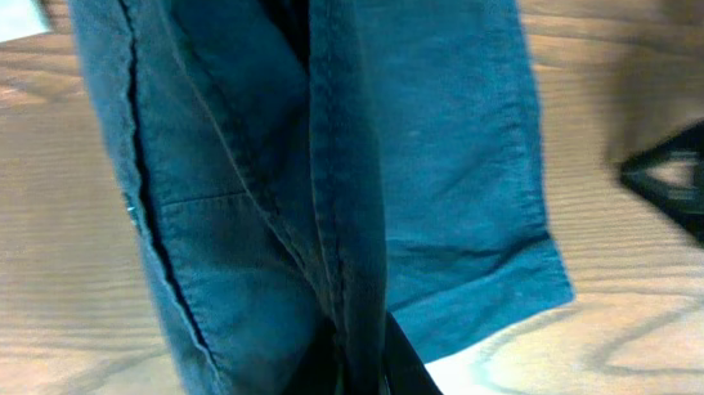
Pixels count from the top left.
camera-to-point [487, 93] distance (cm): 28.7
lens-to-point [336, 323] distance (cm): 8.8
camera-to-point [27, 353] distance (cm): 30.9
